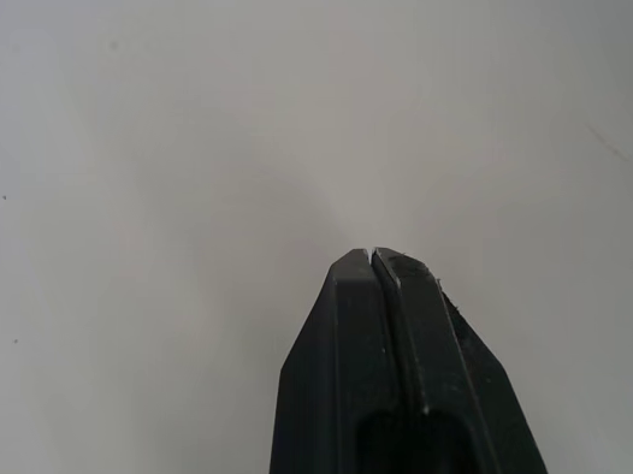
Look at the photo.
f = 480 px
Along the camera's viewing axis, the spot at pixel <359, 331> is 66 mm out.
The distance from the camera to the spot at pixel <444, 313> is 68 mm.
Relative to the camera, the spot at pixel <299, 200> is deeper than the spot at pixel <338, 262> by 61 mm.
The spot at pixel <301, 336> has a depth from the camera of 71 mm.
